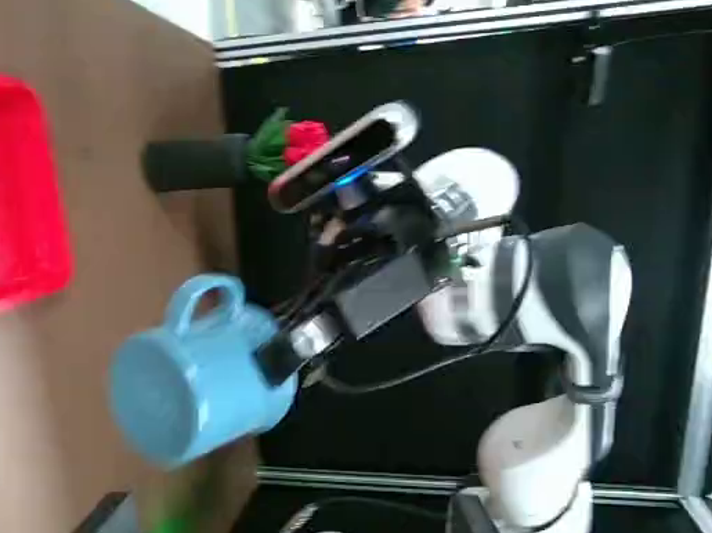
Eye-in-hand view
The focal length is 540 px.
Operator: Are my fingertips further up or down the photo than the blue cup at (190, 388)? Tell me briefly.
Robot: The fingertips are further down in the photo.
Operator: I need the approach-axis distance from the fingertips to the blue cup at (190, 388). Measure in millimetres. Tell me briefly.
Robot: Still 154 mm.
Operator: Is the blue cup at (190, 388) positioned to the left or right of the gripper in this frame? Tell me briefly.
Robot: The answer is left.
